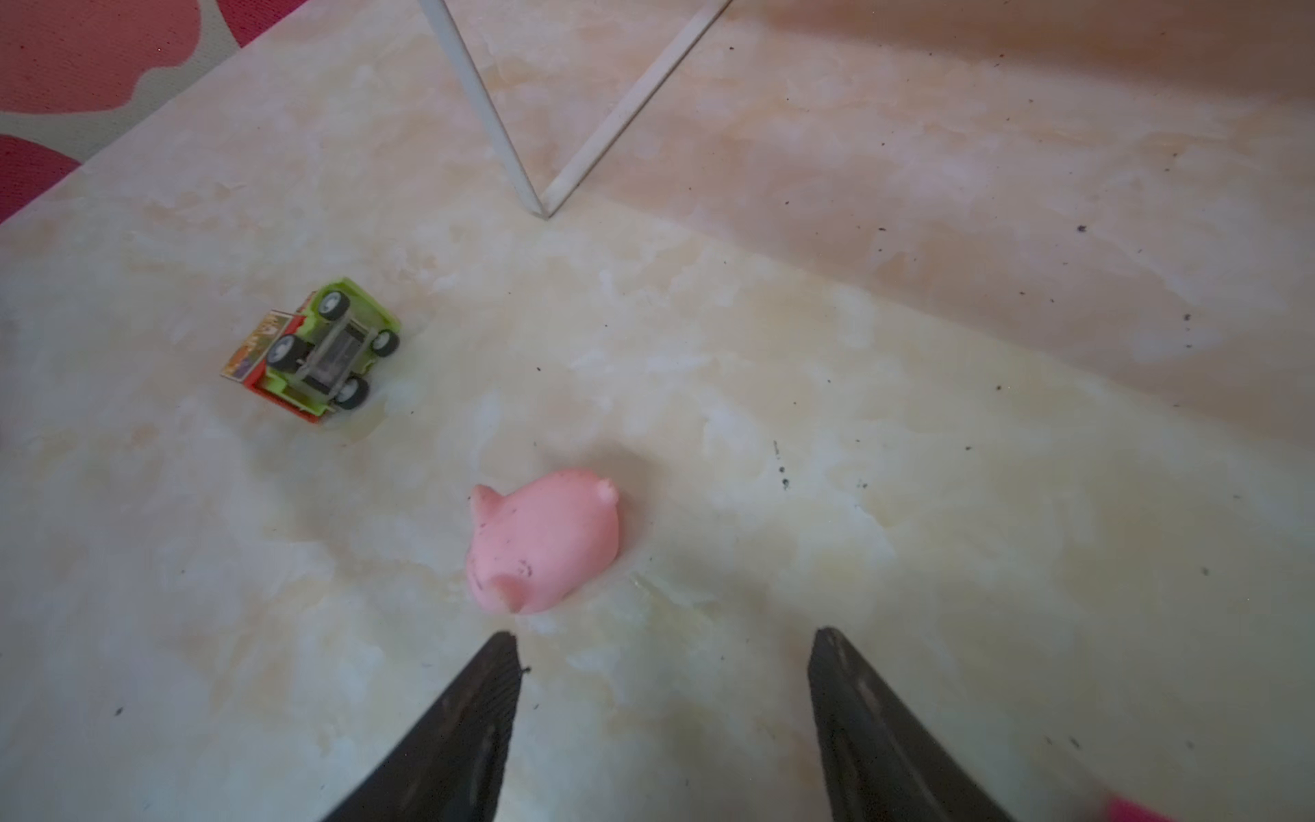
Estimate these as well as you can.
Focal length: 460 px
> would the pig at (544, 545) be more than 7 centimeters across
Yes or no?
no
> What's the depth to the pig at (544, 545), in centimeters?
12.5 centimeters
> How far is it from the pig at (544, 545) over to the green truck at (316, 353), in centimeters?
11.8 centimeters
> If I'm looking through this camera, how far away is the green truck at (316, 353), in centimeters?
17.0 centimeters
